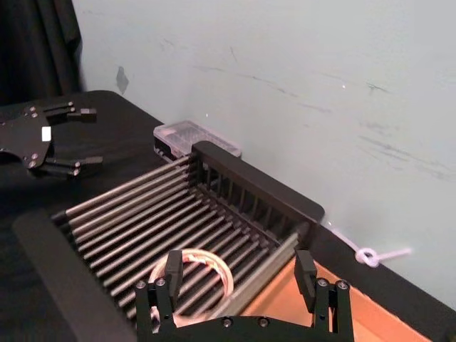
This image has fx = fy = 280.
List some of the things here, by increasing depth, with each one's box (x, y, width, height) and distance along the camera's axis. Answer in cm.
- orange box: [243, 259, 187, 83], 32.4 cm
- copper wire ring: [149, 249, 85, 78], 33.4 cm
- black metal roller rack: [14, 142, 310, 199], 33.9 cm
- white zip tie: [330, 228, 82, 40], 38.2 cm
- clear plastic case: [153, 120, 89, 38], 51.6 cm

